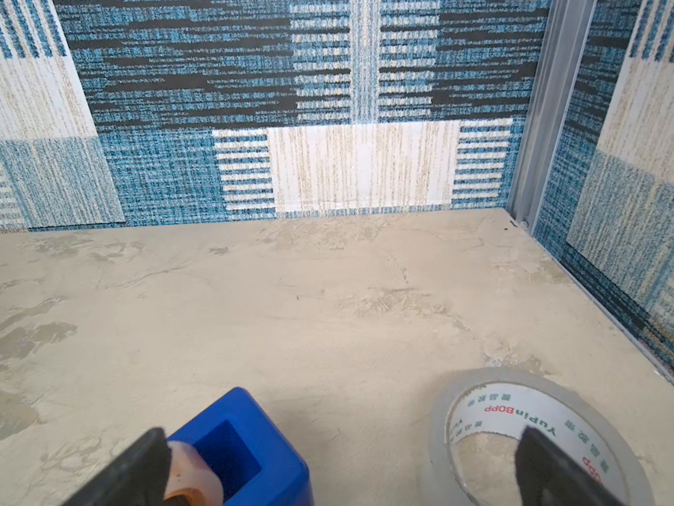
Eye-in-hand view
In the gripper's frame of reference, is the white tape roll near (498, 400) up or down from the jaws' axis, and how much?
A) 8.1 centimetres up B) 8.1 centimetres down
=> B
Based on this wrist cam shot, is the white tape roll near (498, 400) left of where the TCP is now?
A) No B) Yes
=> A
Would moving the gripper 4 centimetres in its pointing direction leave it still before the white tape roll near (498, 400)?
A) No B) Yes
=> B
